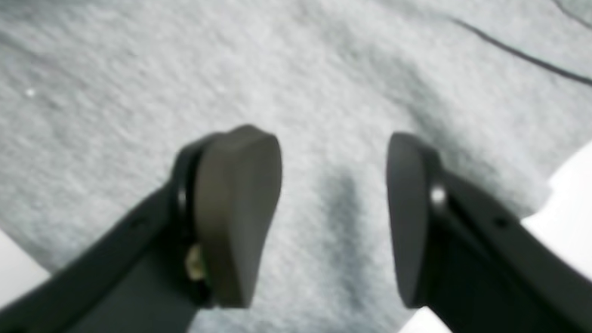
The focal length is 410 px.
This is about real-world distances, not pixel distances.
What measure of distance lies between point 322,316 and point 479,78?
104mm

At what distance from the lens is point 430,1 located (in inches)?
5.81

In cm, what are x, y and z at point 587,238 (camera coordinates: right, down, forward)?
(11.7, 2.9, 15.8)

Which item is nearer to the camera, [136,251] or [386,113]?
[136,251]

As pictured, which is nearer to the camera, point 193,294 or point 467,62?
point 193,294

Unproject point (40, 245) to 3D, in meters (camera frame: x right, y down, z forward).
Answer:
(-0.077, 0.024, 0.128)

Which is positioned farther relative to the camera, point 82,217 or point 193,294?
point 82,217

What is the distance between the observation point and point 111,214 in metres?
0.13

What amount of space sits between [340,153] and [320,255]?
0.117 ft

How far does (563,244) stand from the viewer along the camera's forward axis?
156 millimetres

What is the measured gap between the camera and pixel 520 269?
0.06 metres

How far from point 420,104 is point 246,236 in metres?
0.09

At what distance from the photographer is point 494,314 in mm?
66

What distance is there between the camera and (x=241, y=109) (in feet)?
0.45

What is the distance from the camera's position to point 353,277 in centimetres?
14.2

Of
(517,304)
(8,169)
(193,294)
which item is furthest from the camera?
(8,169)

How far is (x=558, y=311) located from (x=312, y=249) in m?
0.09

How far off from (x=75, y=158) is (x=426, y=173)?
0.10 m

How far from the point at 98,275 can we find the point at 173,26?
9.2cm

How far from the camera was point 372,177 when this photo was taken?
5.66 inches

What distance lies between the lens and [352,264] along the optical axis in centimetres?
14.2

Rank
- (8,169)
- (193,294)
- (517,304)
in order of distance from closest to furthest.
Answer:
1. (517,304)
2. (193,294)
3. (8,169)

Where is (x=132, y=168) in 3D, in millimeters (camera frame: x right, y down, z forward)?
(-51, 1, 133)
